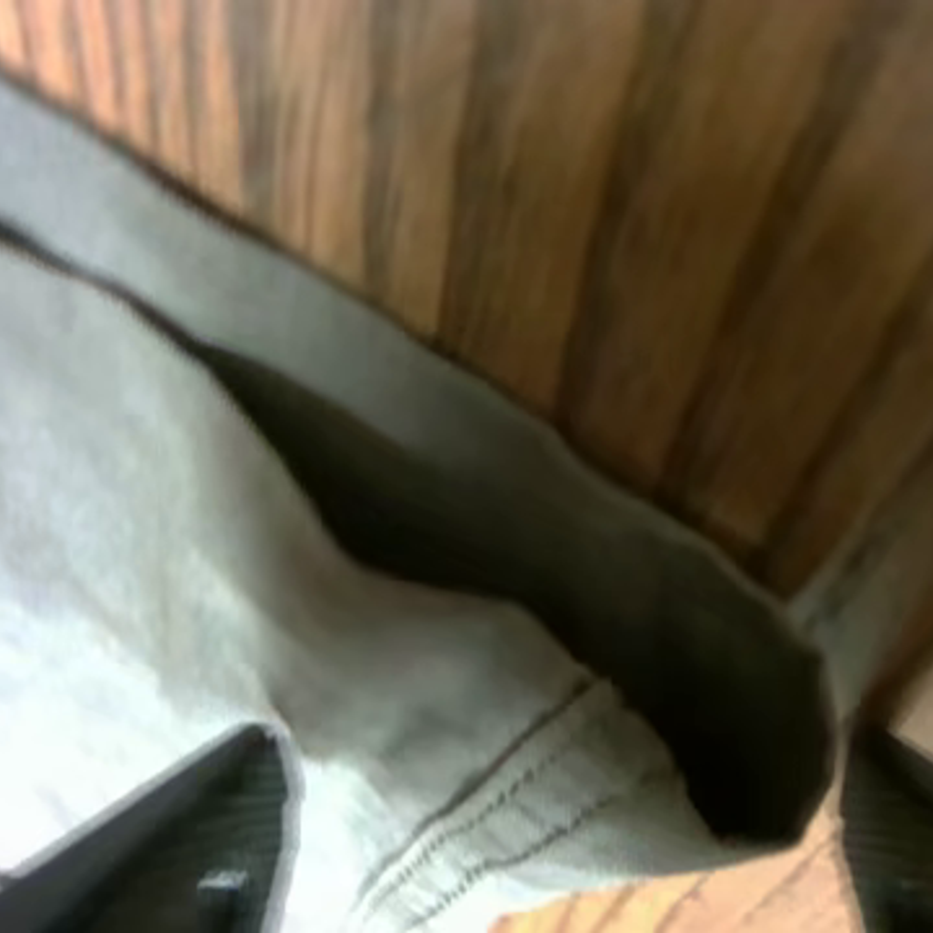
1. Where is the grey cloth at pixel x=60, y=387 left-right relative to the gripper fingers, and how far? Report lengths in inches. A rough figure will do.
Relative to the jaws, the side-to-side position of the grey cloth at pixel x=60, y=387 is 2 inches to the left.
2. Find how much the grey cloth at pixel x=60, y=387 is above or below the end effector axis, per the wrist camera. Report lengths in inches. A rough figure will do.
In the wrist camera image, the vertical offset of the grey cloth at pixel x=60, y=387 from the gripper's pointing line is 2 inches up.
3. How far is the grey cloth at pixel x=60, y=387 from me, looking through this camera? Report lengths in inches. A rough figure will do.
The z-distance from the camera to the grey cloth at pixel x=60, y=387 is 3 inches.
